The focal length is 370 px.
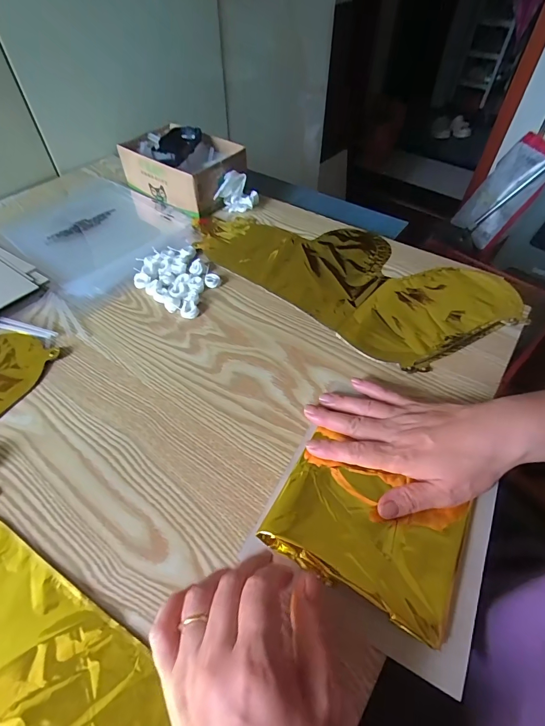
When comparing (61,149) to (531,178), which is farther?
(531,178)

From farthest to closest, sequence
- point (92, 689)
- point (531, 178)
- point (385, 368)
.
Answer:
point (531, 178)
point (385, 368)
point (92, 689)

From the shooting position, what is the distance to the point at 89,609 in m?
0.260

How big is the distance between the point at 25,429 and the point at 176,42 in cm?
93.1

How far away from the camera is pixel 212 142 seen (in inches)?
25.10

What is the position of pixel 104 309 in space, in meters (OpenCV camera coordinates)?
(-0.212, -0.068, 0.464)

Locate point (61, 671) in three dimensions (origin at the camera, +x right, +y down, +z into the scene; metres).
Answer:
(-0.137, 0.200, 0.237)

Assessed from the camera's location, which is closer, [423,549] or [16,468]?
[423,549]

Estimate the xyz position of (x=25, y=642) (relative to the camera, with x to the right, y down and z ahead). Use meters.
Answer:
(-0.166, 0.188, 0.246)

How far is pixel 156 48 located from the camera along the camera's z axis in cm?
85.7

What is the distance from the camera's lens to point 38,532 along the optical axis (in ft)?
0.968

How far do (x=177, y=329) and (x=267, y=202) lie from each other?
0.327 meters

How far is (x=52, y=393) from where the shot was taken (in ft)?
1.253

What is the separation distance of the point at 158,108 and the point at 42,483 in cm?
109.1

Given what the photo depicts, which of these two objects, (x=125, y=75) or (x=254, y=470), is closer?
(x=254, y=470)

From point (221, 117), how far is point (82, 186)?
62.4cm

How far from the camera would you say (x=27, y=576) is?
27.4 cm

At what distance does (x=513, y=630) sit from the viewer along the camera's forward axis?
0.800 feet

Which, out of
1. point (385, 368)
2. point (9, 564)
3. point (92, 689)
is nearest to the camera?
point (92, 689)

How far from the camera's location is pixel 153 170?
588mm

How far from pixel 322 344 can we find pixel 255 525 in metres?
0.212

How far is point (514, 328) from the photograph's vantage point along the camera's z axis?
0.436 m

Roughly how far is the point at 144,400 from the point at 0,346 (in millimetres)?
196
